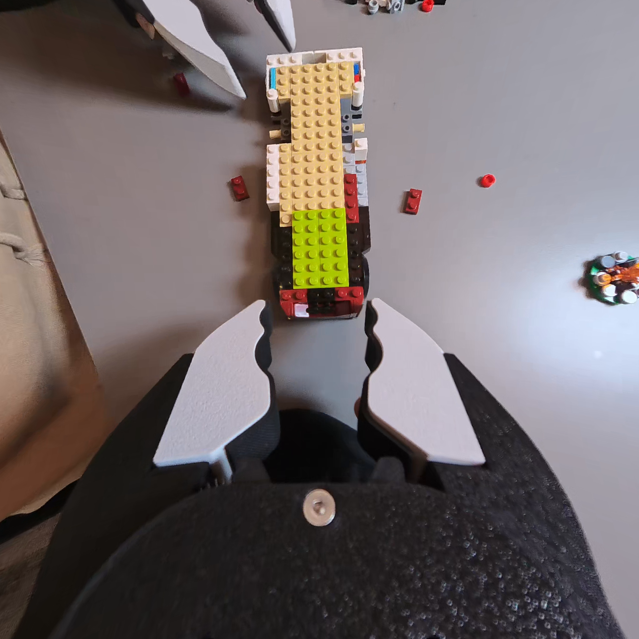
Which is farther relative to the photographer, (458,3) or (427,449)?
(458,3)

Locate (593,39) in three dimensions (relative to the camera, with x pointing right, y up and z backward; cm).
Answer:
(19.3, 19.8, -18.9)

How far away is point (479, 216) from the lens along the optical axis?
0.18m

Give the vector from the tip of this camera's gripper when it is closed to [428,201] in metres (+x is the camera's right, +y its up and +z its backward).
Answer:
(0.074, 0.072, -0.038)

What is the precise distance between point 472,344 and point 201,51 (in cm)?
24.5

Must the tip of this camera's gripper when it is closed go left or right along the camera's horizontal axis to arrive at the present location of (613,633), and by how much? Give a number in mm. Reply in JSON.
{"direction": "right", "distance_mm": 43}

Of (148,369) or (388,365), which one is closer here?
(388,365)

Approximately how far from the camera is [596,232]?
0.566 feet

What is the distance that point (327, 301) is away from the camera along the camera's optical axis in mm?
154

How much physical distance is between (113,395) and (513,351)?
258 millimetres

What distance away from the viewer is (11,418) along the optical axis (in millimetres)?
162

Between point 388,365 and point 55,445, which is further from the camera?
point 55,445

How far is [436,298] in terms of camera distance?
17.4 centimetres

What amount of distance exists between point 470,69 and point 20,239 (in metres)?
0.34

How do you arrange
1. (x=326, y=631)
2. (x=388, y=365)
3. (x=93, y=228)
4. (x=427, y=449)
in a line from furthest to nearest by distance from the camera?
(x=93, y=228) > (x=388, y=365) > (x=427, y=449) > (x=326, y=631)

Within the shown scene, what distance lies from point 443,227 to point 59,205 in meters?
0.28

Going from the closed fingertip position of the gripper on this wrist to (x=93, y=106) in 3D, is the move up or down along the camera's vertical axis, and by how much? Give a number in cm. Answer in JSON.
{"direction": "up", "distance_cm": 15.5}

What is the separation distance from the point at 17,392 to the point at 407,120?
0.31 m

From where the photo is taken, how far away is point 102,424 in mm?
185

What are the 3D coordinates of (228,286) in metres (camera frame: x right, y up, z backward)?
(-0.062, 0.023, -0.182)

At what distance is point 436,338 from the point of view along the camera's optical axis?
0.559ft

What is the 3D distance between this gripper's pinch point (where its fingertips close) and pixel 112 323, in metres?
0.15

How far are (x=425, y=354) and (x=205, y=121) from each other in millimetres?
227

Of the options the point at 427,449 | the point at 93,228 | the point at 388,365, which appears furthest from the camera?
the point at 93,228

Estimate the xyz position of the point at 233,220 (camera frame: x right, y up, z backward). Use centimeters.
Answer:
(-6.0, 7.0, -18.8)

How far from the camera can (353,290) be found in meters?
0.15

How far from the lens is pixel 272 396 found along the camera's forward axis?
0.250 feet
